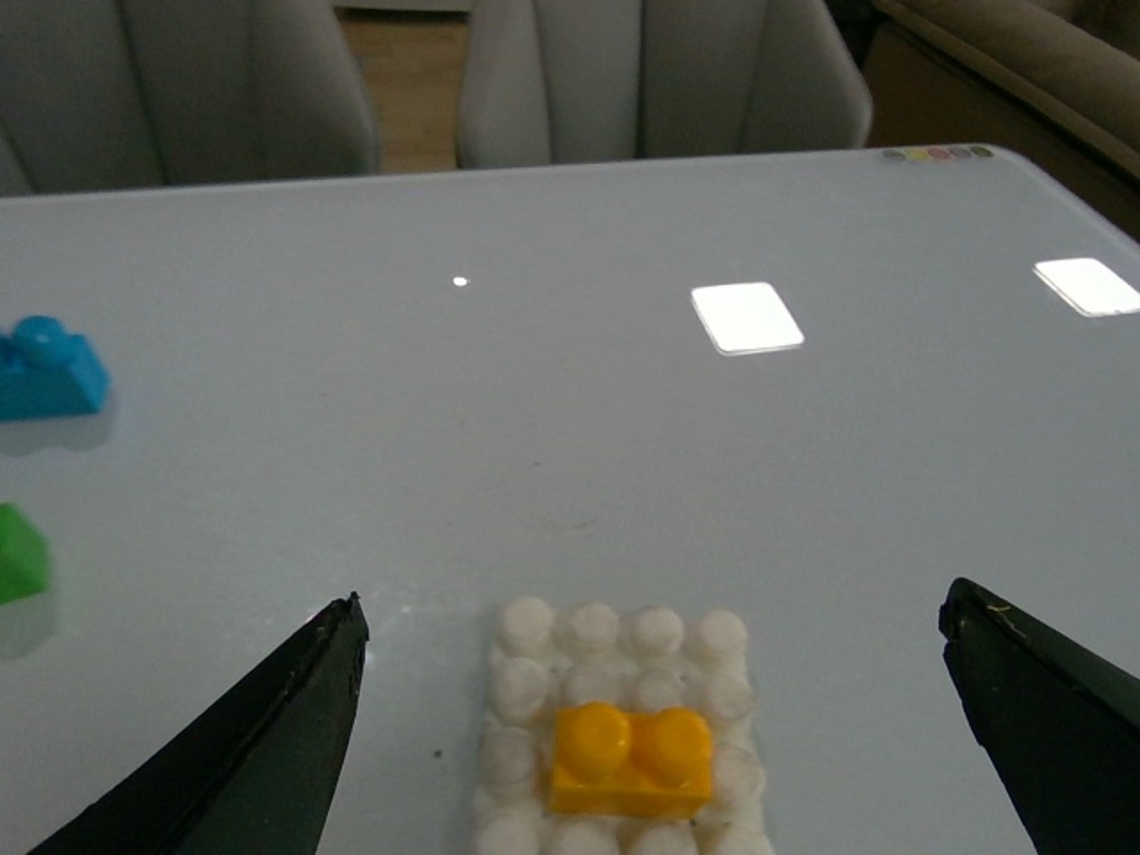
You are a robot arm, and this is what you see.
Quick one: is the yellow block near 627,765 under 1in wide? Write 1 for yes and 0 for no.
0
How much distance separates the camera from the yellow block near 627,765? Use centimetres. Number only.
27.6
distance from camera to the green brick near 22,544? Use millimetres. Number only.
341
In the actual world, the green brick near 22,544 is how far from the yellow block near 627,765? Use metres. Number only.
0.305
